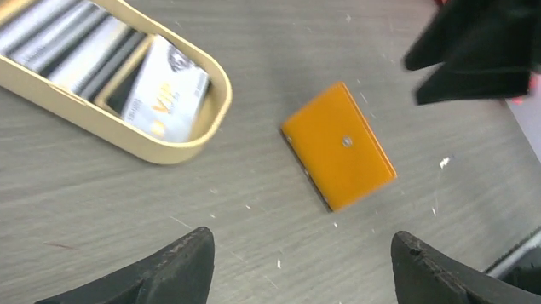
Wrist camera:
If the next step is grabbing the credit cards at 159,100, which way, right or left in the camera image, should the gripper head?

left

If the oval tan tray at 164,151 gets towed away from the middle of the image, which side goes last, right or left?

right

